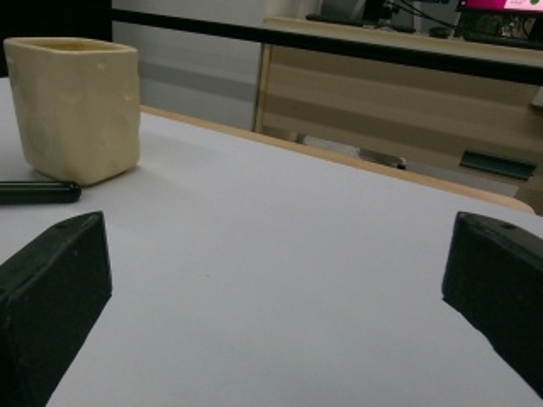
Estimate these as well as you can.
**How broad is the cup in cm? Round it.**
10cm.

